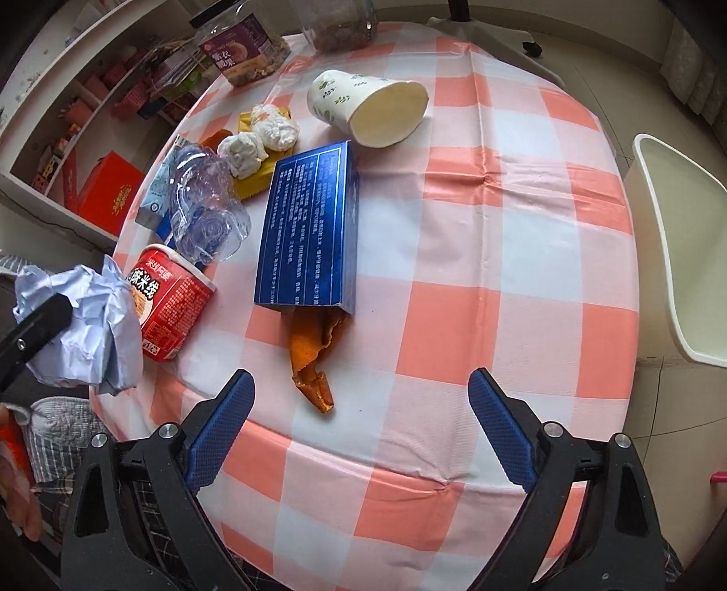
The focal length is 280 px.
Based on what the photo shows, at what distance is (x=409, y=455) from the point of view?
0.14m

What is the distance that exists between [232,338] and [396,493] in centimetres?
16.1

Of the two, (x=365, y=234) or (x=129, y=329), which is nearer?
(x=129, y=329)

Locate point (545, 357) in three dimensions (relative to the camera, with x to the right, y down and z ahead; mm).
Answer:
(105, 35, 136)

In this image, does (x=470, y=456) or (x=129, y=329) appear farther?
(x=470, y=456)

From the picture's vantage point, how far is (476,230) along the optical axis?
0.17 m

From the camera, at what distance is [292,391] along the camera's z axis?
17.3 centimetres

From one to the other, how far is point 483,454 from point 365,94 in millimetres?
240

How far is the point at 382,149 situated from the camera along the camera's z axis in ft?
0.67

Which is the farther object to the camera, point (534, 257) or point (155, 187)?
point (155, 187)

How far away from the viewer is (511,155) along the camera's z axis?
172 millimetres

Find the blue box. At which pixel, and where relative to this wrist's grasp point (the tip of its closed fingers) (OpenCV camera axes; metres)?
(309, 227), offset (-0.031, -0.075, 0.023)

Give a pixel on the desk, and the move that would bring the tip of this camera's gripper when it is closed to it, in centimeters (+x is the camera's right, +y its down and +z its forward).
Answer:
[500, 237], offset (8.6, -7.5, 3.2)

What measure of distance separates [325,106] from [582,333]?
0.790ft

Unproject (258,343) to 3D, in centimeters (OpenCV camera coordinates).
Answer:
(-7.6, 3.3, 19.1)

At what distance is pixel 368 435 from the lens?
6.00 inches

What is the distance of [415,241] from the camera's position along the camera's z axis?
17.8 centimetres

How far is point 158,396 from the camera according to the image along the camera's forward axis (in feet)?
0.69

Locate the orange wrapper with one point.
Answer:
[314, 359]

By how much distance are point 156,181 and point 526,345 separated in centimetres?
39.0
